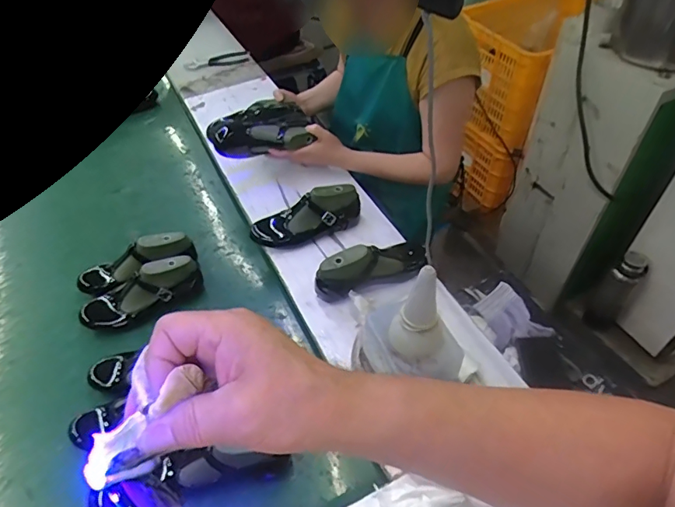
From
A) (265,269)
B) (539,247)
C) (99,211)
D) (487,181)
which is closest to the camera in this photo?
(265,269)

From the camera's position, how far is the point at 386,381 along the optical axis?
29.4 centimetres

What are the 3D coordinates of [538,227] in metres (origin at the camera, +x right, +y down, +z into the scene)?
(0.659, -0.085, 1.584)

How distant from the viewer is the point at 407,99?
996mm

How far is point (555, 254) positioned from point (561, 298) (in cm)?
14.9

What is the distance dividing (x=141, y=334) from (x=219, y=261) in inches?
8.35

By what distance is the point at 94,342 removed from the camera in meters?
0.860

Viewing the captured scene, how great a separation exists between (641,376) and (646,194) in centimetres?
56.8

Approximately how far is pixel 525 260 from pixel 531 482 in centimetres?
152.3

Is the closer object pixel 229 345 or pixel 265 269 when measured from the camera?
pixel 229 345

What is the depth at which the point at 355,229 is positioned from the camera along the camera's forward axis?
0.950m

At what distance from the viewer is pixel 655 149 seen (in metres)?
1.046

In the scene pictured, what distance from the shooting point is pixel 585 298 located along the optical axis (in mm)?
1534

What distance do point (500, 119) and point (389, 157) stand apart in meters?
0.886

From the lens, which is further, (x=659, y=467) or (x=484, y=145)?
(x=484, y=145)

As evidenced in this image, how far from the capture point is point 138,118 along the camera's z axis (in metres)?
1.332

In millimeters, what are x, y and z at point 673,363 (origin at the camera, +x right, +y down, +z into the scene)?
(1002, 328, 1440)

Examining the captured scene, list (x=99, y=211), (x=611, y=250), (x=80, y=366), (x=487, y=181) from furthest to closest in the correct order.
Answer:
(x=487, y=181) → (x=611, y=250) → (x=99, y=211) → (x=80, y=366)

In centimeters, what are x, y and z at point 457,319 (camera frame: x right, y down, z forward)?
(20.0, 11.0, 80.7)

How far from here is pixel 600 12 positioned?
1309 mm

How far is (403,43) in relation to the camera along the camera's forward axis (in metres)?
0.954

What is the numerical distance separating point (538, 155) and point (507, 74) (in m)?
0.356
